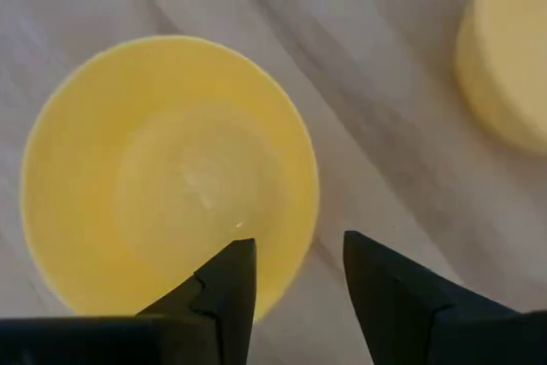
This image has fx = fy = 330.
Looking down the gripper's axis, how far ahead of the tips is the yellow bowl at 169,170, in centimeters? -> 6.4
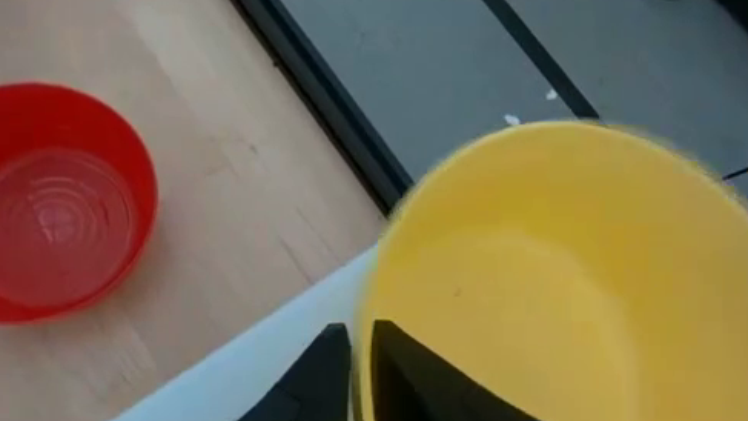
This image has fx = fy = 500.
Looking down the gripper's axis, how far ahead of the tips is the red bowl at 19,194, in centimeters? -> 16.7
